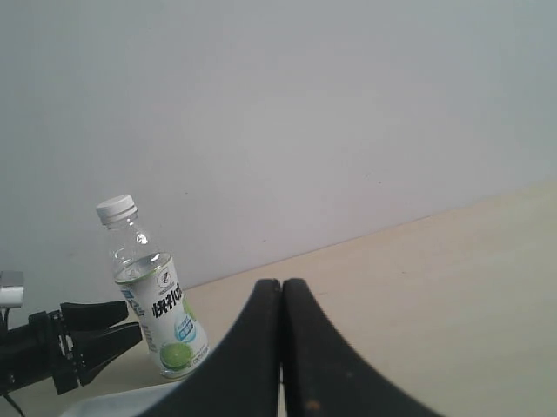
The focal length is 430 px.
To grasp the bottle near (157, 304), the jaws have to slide left.
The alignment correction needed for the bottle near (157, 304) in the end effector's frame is 5.1 inches left and 8.1 inches down.
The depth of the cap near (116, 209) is 17.5 inches.
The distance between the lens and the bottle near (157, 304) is 18.5 inches.
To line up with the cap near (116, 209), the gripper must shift left.
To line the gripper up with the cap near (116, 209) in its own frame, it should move 6.5 inches left and 3.9 inches down.
